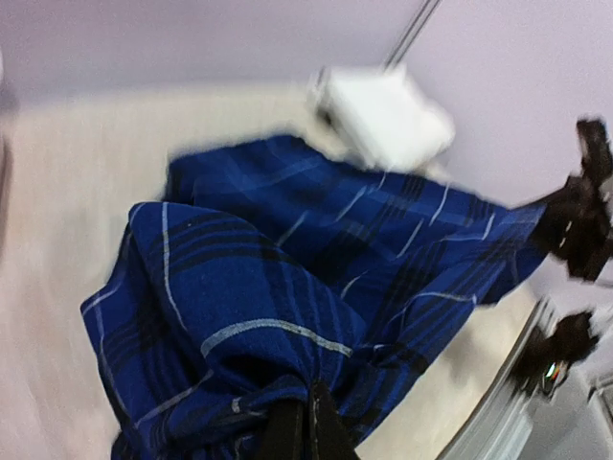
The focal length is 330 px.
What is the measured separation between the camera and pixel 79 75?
40.4 centimetres

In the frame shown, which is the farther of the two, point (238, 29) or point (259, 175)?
point (238, 29)

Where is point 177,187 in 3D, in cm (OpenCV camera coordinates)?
(-15.8, -4.7, 38.4)

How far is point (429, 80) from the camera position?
75.9cm

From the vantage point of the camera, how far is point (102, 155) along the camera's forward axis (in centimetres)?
39.6

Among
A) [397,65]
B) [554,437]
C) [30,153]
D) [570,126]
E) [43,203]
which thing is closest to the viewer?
[43,203]

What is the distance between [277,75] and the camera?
66.0cm

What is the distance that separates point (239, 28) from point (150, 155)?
28.8 cm

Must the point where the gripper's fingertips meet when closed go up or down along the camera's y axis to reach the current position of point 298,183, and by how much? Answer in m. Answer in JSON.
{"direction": "up", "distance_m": 0.110}

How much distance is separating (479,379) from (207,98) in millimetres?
679

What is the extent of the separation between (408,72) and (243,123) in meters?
0.521

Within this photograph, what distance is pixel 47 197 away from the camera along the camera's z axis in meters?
0.325

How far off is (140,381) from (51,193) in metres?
0.276

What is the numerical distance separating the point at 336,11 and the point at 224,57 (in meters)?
0.256

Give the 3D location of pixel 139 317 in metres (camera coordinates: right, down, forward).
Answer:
(-0.150, 0.084, 0.263)

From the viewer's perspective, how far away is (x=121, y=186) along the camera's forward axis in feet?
1.257

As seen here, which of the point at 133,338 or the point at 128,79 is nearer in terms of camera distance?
the point at 133,338

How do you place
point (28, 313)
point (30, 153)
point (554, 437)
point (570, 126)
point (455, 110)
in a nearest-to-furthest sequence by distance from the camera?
point (28, 313) → point (30, 153) → point (554, 437) → point (570, 126) → point (455, 110)

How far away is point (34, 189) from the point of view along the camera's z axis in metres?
0.321

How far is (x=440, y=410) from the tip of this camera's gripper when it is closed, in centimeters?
38.8

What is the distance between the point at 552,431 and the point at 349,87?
30.94 inches

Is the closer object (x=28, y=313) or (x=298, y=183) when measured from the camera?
(x=28, y=313)

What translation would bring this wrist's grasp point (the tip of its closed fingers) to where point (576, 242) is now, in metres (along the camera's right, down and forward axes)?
(0.258, -0.036, 0.142)

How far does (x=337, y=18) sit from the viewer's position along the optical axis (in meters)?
0.602

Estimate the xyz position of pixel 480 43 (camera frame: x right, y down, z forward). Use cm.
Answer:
(42.3, -43.5, 62.1)

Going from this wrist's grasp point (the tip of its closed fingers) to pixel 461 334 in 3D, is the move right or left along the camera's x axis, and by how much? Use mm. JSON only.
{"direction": "right", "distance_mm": 253}

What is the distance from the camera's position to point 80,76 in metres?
0.408
